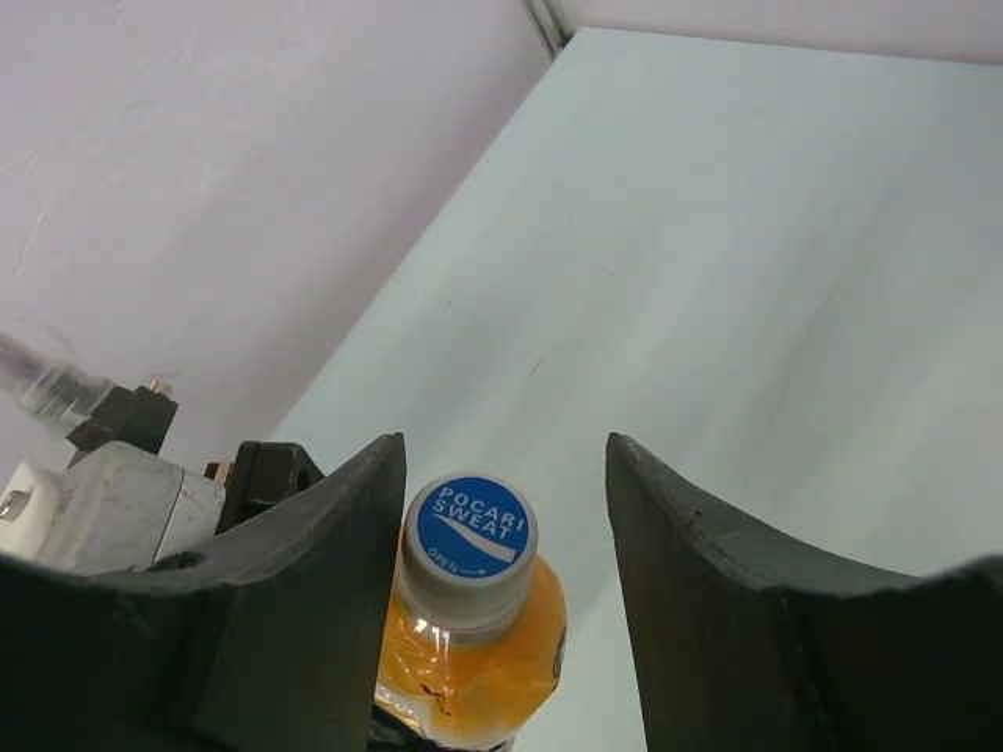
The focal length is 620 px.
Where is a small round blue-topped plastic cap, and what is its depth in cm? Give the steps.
Pixel: (467, 549)
Opposite edges: (403, 544), (532, 561)
Apparent size = √((532 − 403)² + (561 − 544)²) = 130 px
True size ≈ 2.4 cm
Depth = focal length × true size ÷ apparent size = 620 × 2.4 ÷ 130 = 11.4 cm
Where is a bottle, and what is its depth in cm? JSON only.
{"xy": [472, 657], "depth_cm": 14.9}
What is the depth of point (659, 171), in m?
0.585
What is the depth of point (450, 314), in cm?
63.7
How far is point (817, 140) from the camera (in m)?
0.518
